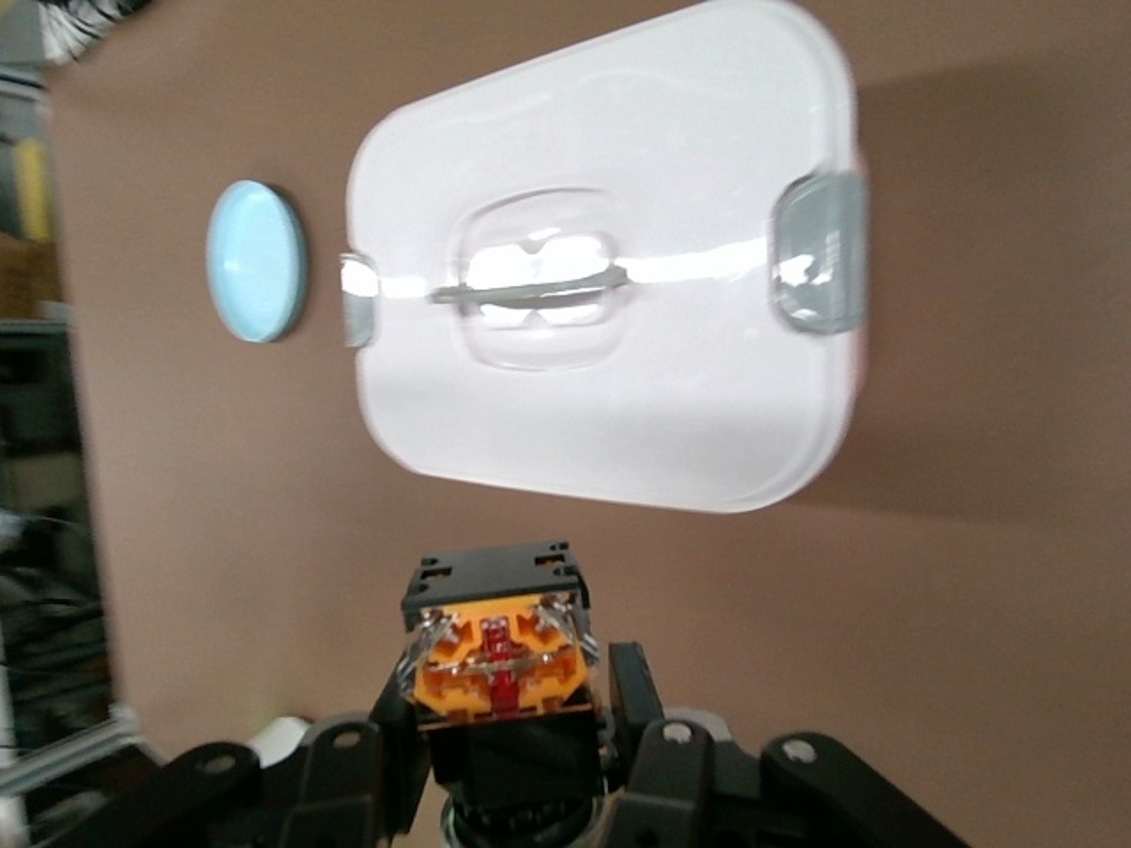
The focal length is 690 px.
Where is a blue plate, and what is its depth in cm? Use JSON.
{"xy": [257, 248], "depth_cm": 80.5}
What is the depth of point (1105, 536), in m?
0.365
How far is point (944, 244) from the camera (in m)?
0.394
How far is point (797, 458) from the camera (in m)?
0.305
